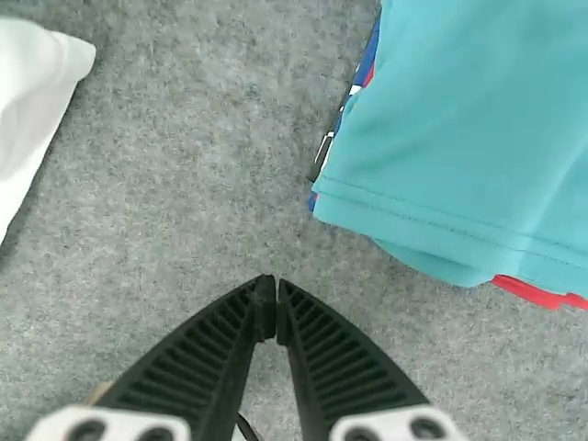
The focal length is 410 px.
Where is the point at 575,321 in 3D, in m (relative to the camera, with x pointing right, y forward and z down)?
(0.176, 0.268, 0.065)

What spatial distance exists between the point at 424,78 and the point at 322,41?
73 mm

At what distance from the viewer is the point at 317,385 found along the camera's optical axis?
0.292 feet

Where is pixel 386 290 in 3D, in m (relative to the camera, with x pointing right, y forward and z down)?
(0.051, 0.254, 0.043)

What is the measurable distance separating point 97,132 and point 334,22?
0.448 feet

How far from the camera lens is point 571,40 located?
164mm

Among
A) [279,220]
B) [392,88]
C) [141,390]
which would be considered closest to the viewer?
[141,390]

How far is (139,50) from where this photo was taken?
0.211 meters

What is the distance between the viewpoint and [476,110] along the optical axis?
0.547 ft

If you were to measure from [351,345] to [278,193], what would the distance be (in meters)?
0.144

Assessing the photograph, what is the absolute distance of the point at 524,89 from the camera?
16.7 centimetres

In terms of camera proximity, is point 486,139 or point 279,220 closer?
point 486,139

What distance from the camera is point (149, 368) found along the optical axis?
0.291 feet

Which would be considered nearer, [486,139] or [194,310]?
[486,139]

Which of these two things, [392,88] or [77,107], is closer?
[392,88]

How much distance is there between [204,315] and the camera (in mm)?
110

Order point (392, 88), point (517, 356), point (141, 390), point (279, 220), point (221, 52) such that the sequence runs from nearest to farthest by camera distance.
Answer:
point (141, 390), point (392, 88), point (221, 52), point (279, 220), point (517, 356)

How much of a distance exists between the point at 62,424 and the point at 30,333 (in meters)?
0.215

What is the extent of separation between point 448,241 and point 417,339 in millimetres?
113

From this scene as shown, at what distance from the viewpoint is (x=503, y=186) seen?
172 mm

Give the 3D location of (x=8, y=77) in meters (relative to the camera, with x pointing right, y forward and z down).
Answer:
(-0.116, 0.162, -0.056)

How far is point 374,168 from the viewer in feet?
0.563

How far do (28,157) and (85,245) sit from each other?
0.179 feet
